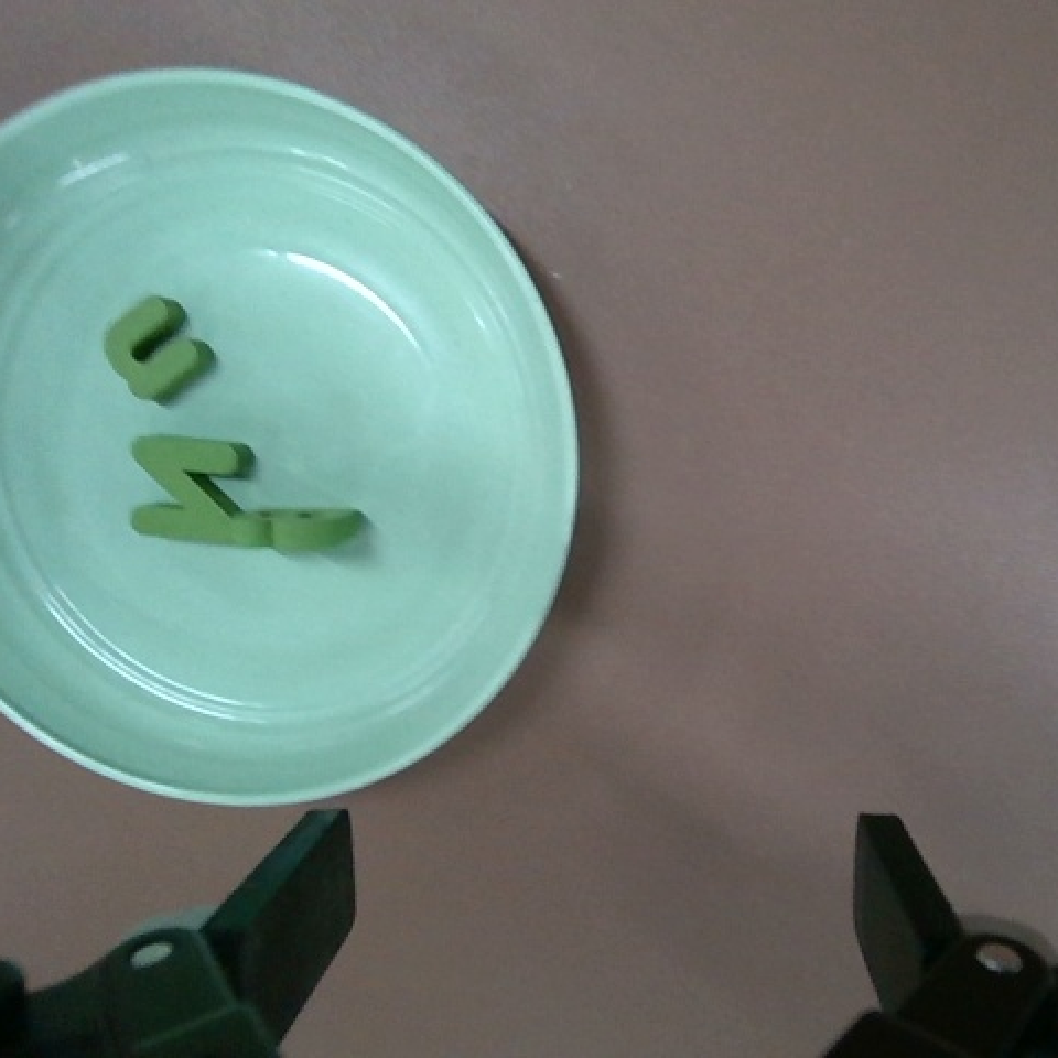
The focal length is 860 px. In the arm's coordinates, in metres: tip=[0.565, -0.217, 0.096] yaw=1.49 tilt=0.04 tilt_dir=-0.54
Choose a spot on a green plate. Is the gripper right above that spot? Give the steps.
Green plate: pixel (389, 375)
Where the gripper would land: (630, 696)
Offset right in the picture ≈ -0.067 m
Offset up in the picture ≈ 0.100 m
Picture right, in the arm's axes = (cos(yaw), sin(yaw)) = (cos(1.49), sin(1.49)) = (0.081, 0.997)
Picture up, in the arm's axes = (-sin(yaw), cos(yaw)) = (-0.997, 0.081)
Move = offset right × picture right + offset up × picture up = -0.067 × (0.081, 0.997) + 0.100 × (-0.997, 0.081) = (-0.105, -0.059) m
Goal = tip + move = (0.565, -0.217) + (-0.105, -0.059) = (0.460, -0.276) m
Length of the move = √((-0.105)² + (-0.059)²) = 0.120 m
Lined up (within 0.02 m)? 0.120 ≥ 0.02, so no
